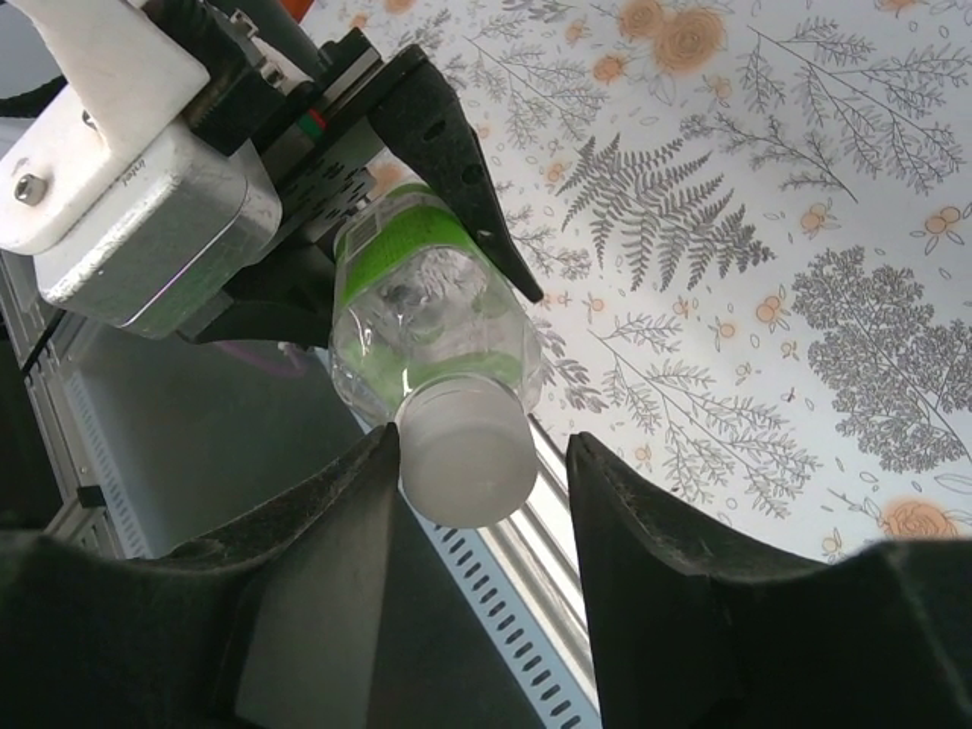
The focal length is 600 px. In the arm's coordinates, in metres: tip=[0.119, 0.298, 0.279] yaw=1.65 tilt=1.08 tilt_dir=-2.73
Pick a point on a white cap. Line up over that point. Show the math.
White cap: at (463, 429)
Where the gripper would land: (481, 438)
Gap right in the image: about 0.006 m (as if seen from straight overhead; perspective puts the point's pixel left of the landing spot)
Gap up in the image: about 0.003 m
Image right, in the arm's axes = (cos(yaw), sin(yaw)) = (cos(1.65), sin(1.65)) = (-0.079, 0.997)
Image up, in the arm's axes = (-sin(yaw), cos(yaw)) = (-0.997, -0.079)
Move = gap right * image right + gap up * image up = 0.006 * (-0.079, 0.997) + 0.003 * (-0.997, -0.079) = (-0.003, 0.006) m
Target = tip + move = (0.119, 0.298) + (-0.003, 0.006) = (0.116, 0.304) m
Length of the move = sqrt((-0.003)^2 + 0.006^2) = 0.007 m
Lined up before the move (within 0.02 m)? 0.007 < 0.02, so yes
